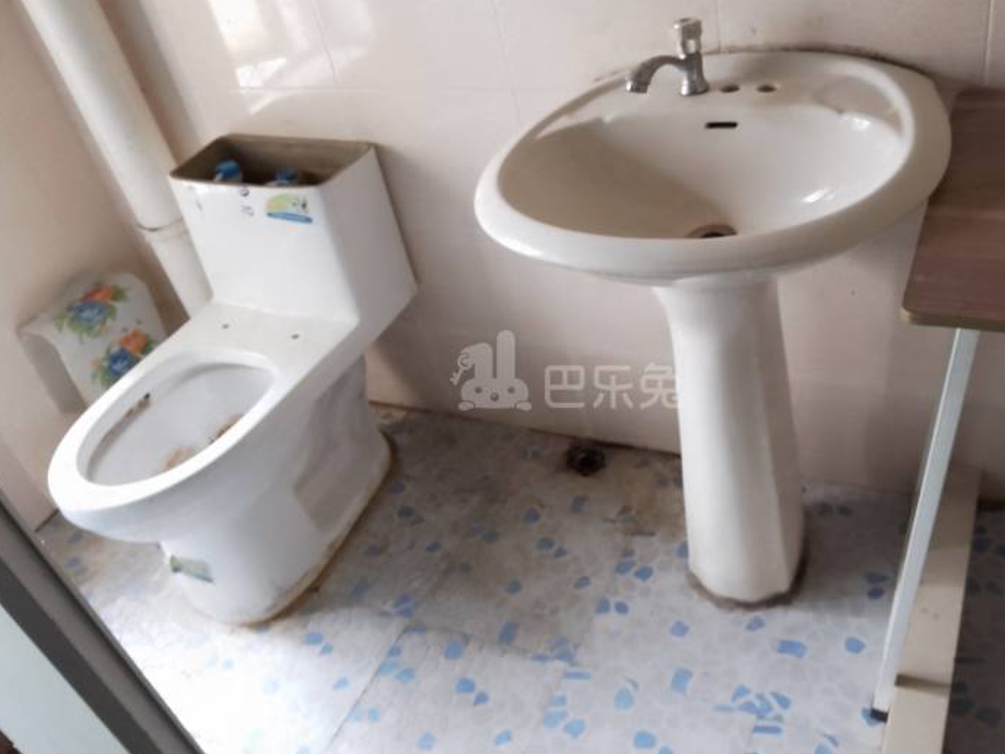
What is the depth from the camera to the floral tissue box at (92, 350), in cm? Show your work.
Edge pixels: (41, 377), (146, 285)
Actual size across the line of sight ≈ 30.2 cm
Apparent size = √((146 - 41)² + (377 - 285)²) = 140 px
Focal length ≈ 910 px
Depth = focal length × actual size / apparent size = 910 × 30.2 / 140 = 196.3 cm
